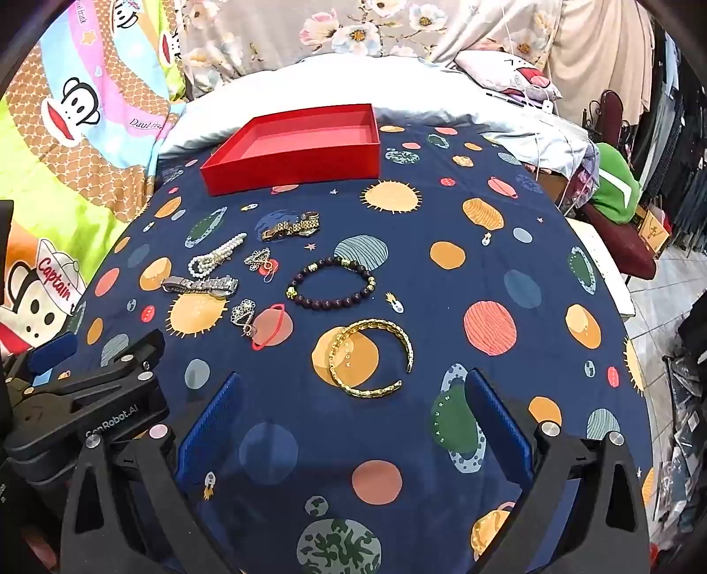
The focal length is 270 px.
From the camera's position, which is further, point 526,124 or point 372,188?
point 526,124

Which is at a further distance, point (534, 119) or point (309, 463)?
point (534, 119)

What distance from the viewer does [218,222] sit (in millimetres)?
296

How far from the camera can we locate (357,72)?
2.609ft

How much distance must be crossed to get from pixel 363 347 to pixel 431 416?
0.07m

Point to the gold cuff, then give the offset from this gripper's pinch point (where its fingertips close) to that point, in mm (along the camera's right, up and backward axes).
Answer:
(371,358), offset (11, -6, -59)

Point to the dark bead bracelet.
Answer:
[332,285]

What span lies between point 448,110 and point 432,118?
4.5 cm

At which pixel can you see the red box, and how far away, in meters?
(301, 150), 0.289 meters

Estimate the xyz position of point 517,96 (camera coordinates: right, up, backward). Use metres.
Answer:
(0.628, 0.779, -0.703)

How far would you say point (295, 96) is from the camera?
55.1cm

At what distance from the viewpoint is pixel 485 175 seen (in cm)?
34.1

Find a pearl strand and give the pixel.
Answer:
(217, 258)

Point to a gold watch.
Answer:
[292,228]

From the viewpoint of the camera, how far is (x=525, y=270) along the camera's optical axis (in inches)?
9.03

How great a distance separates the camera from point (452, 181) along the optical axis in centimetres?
32.4

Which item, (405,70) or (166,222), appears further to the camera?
(405,70)

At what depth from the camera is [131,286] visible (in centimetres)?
24.4

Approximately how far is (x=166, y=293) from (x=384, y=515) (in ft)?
0.90

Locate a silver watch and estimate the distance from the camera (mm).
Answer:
[199,285], 235 mm

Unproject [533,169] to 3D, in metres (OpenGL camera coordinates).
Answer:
(0.422, 0.304, -0.497)

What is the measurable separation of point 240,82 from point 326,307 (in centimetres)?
119.6

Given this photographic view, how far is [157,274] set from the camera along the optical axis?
0.826ft
